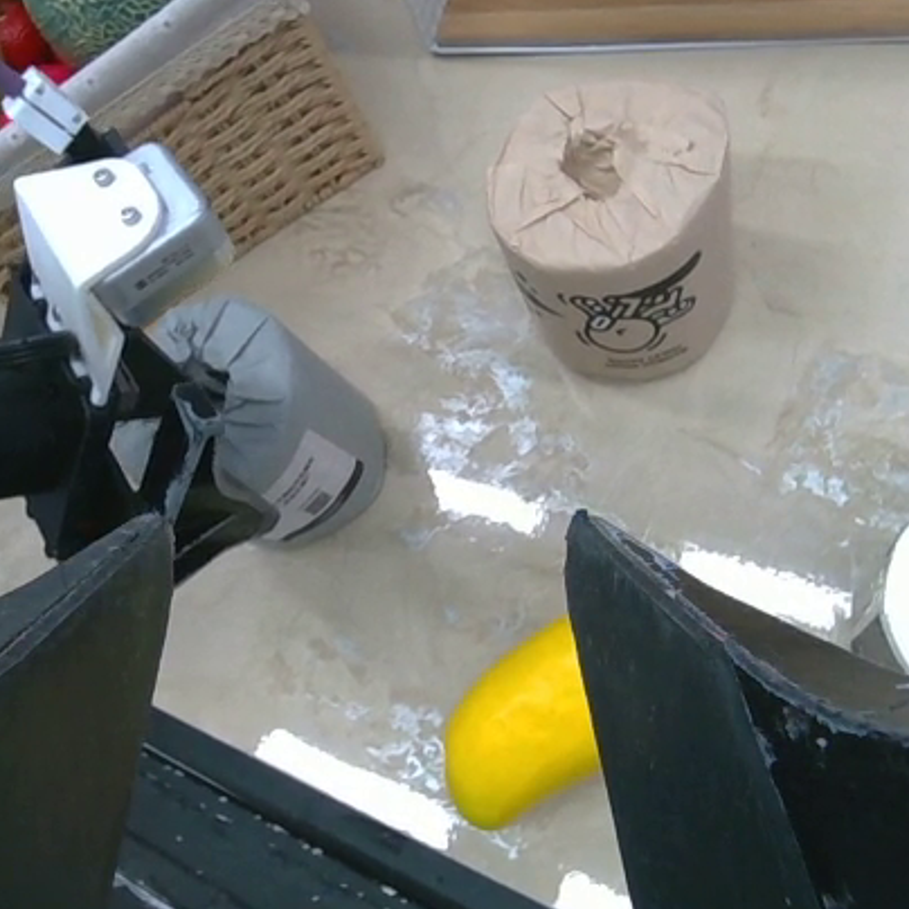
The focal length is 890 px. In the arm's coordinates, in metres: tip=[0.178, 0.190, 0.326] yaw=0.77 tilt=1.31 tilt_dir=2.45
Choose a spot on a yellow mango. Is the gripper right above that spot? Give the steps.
Yellow mango: at (518, 736)
Going straight down, the gripper lands at: (623, 717)
Error right in the picture: about -0.037 m
Error up in the picture: about -0.011 m
Picture right, in the arm's axes = (cos(yaw), sin(yaw)) = (cos(0.77), sin(0.77)) = (0.718, 0.696)
Picture up, in the arm's axes = (-sin(yaw), cos(yaw)) = (-0.696, 0.718)
Move = error right * picture right + error up * picture up = -0.037 * (0.718, 0.696) + (-0.011) * (-0.696, 0.718) = (-0.019, -0.034) m
Goal = tip + move = (0.178, 0.190) + (-0.019, -0.034) = (0.159, 0.156) m
Distance to move = sqrt((-0.019)^2 + (-0.034)^2) = 0.039 m
Lined up (within 0.02 m)? 0.039 >= 0.02, so no
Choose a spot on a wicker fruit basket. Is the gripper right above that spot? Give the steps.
Wicker fruit basket: at (228, 77)
Going straight down, the gripper lands at: (623, 717)
Error right in the picture: about -0.154 m
Error up in the picture: about 0.322 m
Picture right, in the arm's axes = (cos(yaw), sin(yaw)) = (cos(0.77), sin(0.77)) = (0.718, 0.696)
Picture up, in the arm's axes = (-sin(yaw), cos(yaw)) = (-0.696, 0.718)
Move = error right * picture right + error up * picture up = -0.154 * (0.718, 0.696) + 0.322 * (-0.696, 0.718) = (-0.335, 0.124) m
Goal = tip + move = (0.178, 0.190) + (-0.335, 0.124) = (-0.157, 0.314) m
Distance to move = sqrt((-0.335)^2 + 0.124^2) = 0.357 m
Lined up (within 0.02 m)? 0.357 >= 0.02, so no
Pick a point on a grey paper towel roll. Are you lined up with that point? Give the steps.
Grey paper towel roll: at (302, 439)
Going straight down, the gripper lands at: (623, 717)
Error right in the picture: about -0.121 m
Error up in the picture: about 0.120 m
Picture right, in the arm's axes = (cos(yaw), sin(yaw)) = (cos(0.77), sin(0.77)) = (0.718, 0.696)
Picture up, in the arm's axes = (-sin(yaw), cos(yaw)) = (-0.696, 0.718)
Move = error right * picture right + error up * picture up = -0.121 * (0.718, 0.696) + 0.120 * (-0.696, 0.718) = (-0.170, 0.002) m
Goal = tip + move = (0.178, 0.190) + (-0.170, 0.002) = (0.008, 0.192) m
Distance to move = sqrt((-0.170)^2 + 0.002^2) = 0.170 m
Lined up (within 0.02 m)? 0.170 >= 0.02, so no
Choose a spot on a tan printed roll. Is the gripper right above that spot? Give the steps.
Tan printed roll: at (608, 185)
Going straight down, the gripper lands at: (623, 717)
Error right in the picture: about 0.034 m
Error up in the picture: about 0.206 m
Picture right, in the arm's axes = (cos(yaw), sin(yaw)) = (cos(0.77), sin(0.77)) = (0.718, 0.696)
Picture up, in the arm's axes = (-sin(yaw), cos(yaw)) = (-0.696, 0.718)
Move = error right * picture right + error up * picture up = 0.034 * (0.718, 0.696) + 0.206 * (-0.696, 0.718) = (-0.119, 0.172) m
Goal = tip + move = (0.178, 0.190) + (-0.119, 0.172) = (0.059, 0.362) m
Distance to move = sqrt((-0.119)^2 + 0.172^2) = 0.209 m
Lined up (within 0.02 m)? 0.209 >= 0.02, so no
